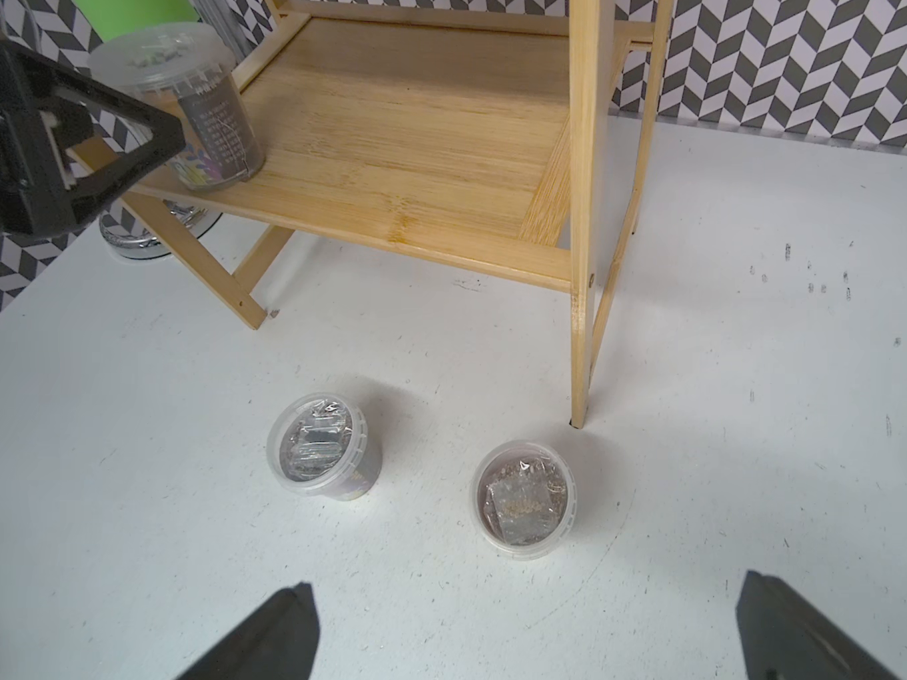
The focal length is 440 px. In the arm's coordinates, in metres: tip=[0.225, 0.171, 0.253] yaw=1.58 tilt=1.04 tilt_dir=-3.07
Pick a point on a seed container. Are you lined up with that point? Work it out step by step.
Seed container: pixel (186, 98)
Going straight down, the gripper lands at: (536, 636)
Gap right in the image ≈ -0.180 m
Gap up in the image ≈ 0.230 m
Image right, in the arm's axes = (cos(yaw), sin(yaw)) = (cos(1.58), sin(1.58)) = (-0.009, 1.000)
Image up, in the arm's axes = (-sin(yaw), cos(yaw)) = (-1.000, -0.009)
Move = gap right × image right + gap up × image up = -0.180 × (-0.009, 1.000) + 0.230 × (-1.000, -0.009) = (-0.228, -0.182) m
Target = tip + move = (0.225, 0.171) + (-0.228, -0.182) = (-0.003, -0.011) m
Length of the move = √((-0.228)² + (-0.182)²) = 0.292 m
Lined up (within 0.02 m)? 0.292 ≥ 0.02, so no
